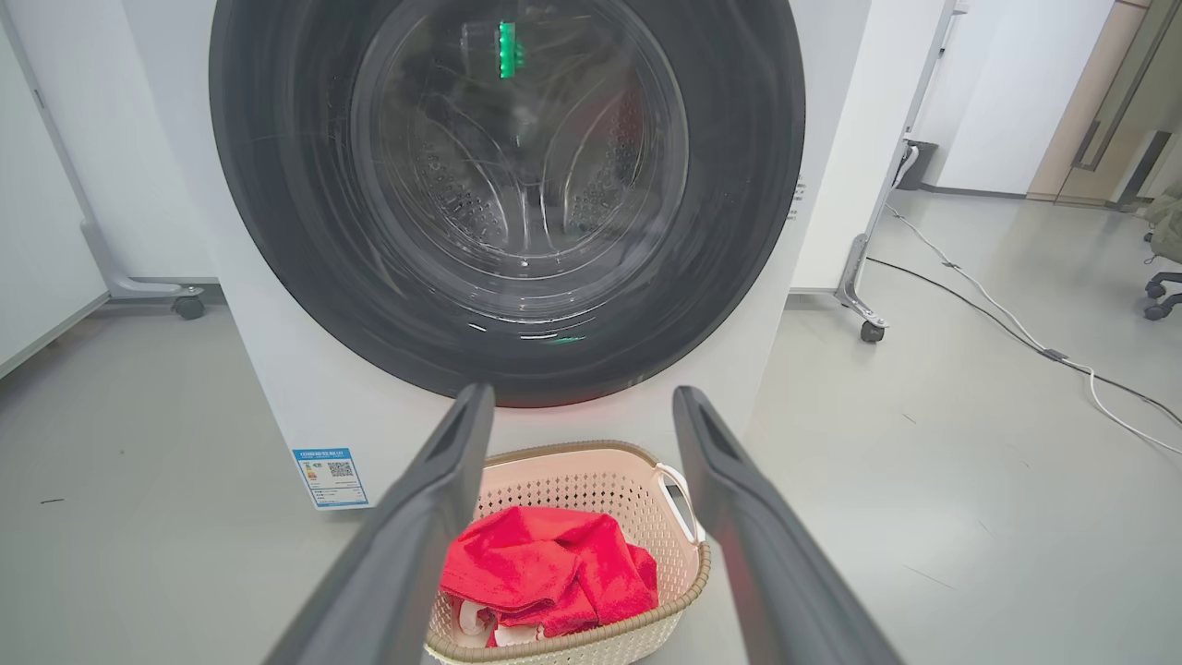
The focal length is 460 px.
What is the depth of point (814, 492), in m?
0.705
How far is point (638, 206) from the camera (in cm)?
46.7
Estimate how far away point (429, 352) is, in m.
0.450
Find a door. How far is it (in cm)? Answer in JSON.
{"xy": [507, 185], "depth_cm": 46.2}
